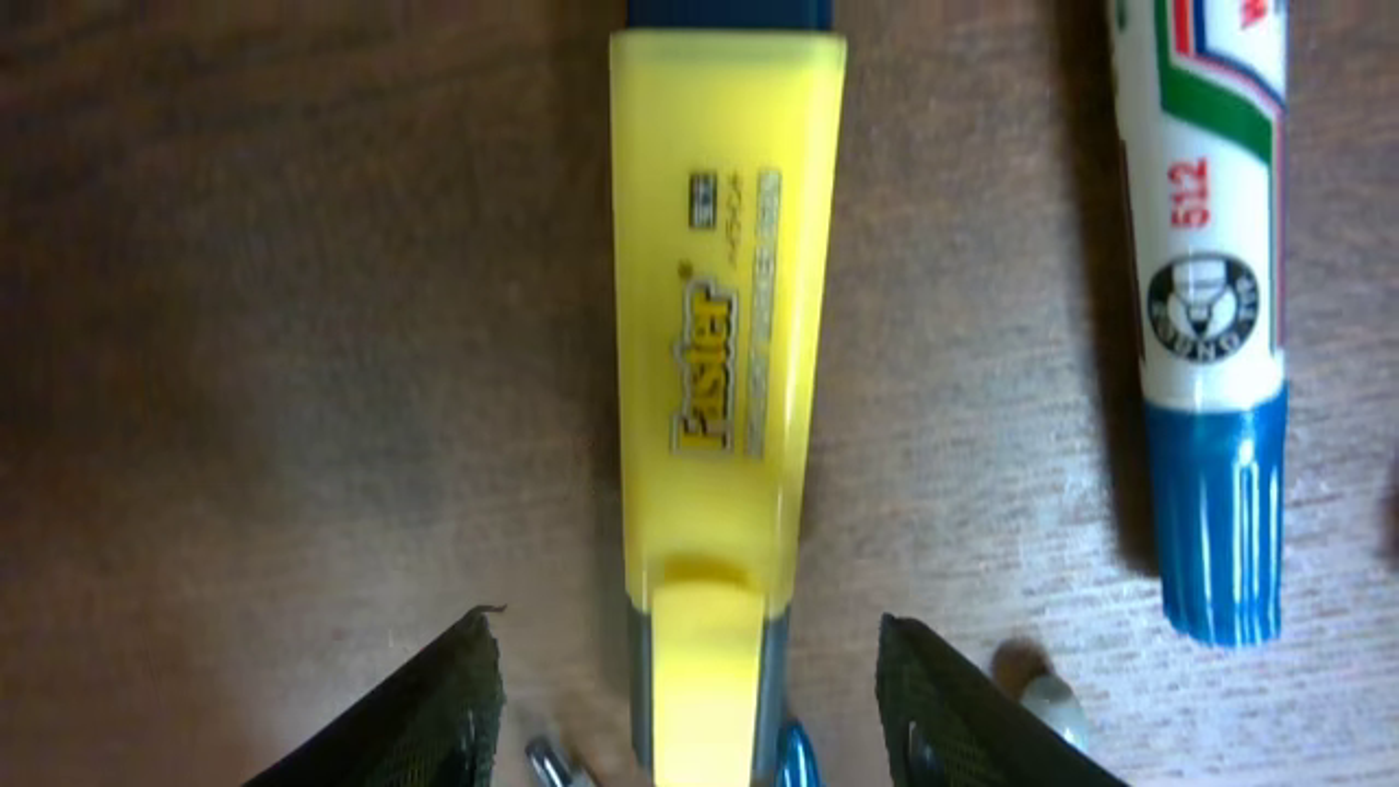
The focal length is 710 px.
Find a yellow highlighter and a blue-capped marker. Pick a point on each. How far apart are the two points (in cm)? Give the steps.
Yellow highlighter: at (726, 64), depth ≈ 7.3 cm
Blue-capped marker: at (1196, 47), depth ≈ 7.1 cm
Difference across the image ≈ 4.8 cm
Depth difference = 7.3 − 7.1 = 0.2 cm
Straight-line distance = √(difference across the image² + depth difference²) = √(4.8² + 0.2²) = 4.8 cm
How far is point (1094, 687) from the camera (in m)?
0.121
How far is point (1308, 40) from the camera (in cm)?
8.3
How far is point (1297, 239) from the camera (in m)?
0.092
